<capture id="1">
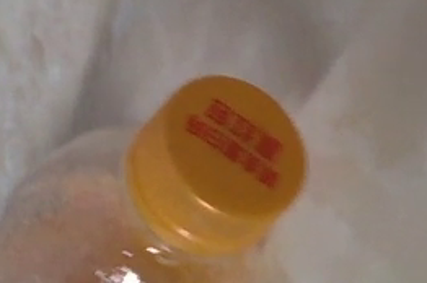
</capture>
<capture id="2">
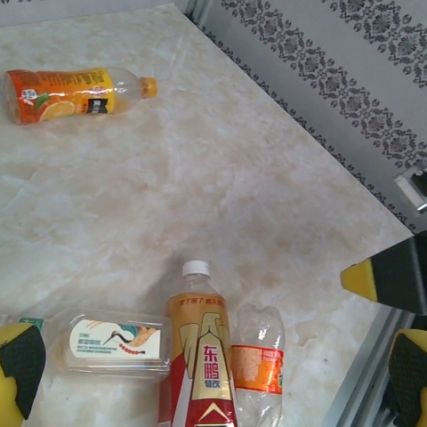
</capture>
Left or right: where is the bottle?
left
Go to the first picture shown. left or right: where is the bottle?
left
